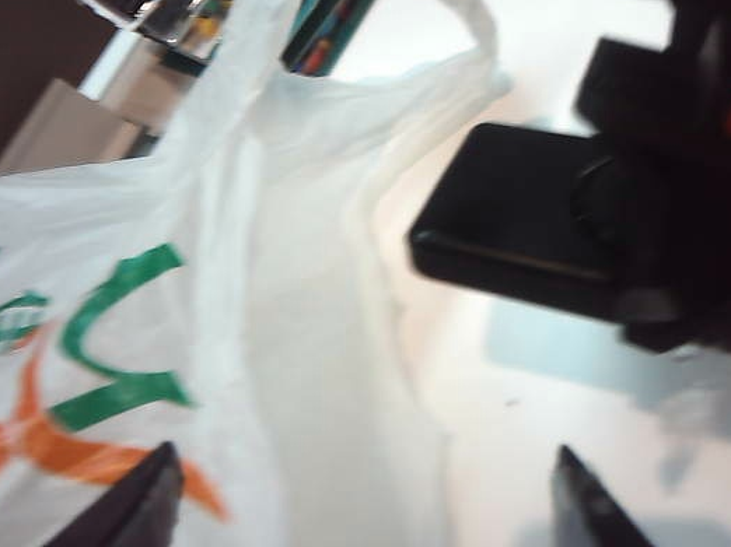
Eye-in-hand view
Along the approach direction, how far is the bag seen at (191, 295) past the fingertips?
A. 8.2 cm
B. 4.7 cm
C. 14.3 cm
A
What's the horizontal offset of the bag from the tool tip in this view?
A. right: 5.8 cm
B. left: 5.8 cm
B
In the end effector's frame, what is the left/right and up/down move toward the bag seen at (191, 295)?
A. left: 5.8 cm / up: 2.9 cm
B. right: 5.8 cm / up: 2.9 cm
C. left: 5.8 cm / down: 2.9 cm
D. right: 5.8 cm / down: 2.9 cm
C
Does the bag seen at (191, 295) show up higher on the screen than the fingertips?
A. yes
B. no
A
